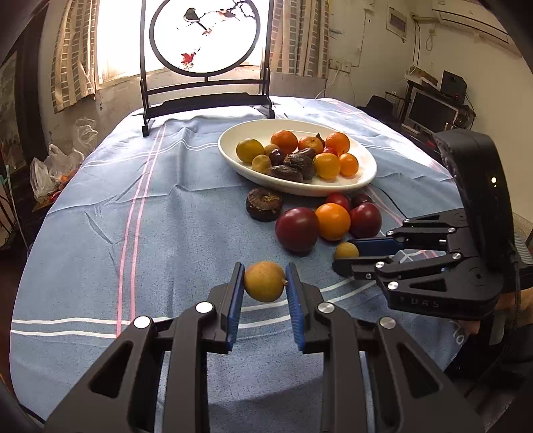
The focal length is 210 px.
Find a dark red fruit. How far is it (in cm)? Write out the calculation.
Pixel: (296, 226)
Endpoints: (296, 207), (296, 252)
Size in pixels = 252 - 207 = 45 px
Actual size ≈ 4.0 cm
Depth = focal length × actual size / size in pixels = 210 × 4.0 / 45 = 18.7 cm
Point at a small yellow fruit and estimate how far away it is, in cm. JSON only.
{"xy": [265, 281], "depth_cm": 11.0}
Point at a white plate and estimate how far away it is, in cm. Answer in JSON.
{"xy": [262, 130], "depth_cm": 37.7}
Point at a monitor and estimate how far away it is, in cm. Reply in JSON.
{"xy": [420, 109], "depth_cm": 109.5}
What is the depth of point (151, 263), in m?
0.169
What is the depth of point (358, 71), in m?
1.121
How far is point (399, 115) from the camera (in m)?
1.290
